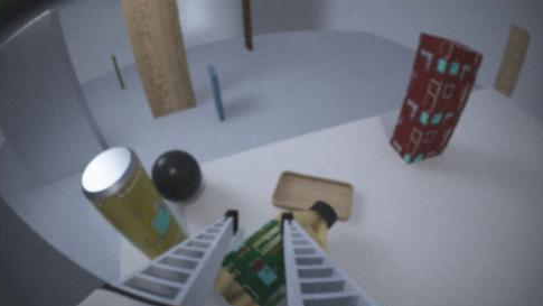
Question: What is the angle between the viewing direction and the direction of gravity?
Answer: ~48°.

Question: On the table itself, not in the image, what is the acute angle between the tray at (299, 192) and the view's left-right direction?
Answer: ~18°.

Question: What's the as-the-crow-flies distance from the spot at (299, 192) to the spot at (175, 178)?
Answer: ~6.0 inches.

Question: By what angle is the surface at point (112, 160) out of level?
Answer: ~0°.

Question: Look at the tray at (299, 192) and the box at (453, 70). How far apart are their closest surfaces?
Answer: ~4.6 inches.

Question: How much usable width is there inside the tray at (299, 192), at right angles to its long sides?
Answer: ~2.0 inches.

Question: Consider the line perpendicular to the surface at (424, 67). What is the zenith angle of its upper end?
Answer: ~90°.

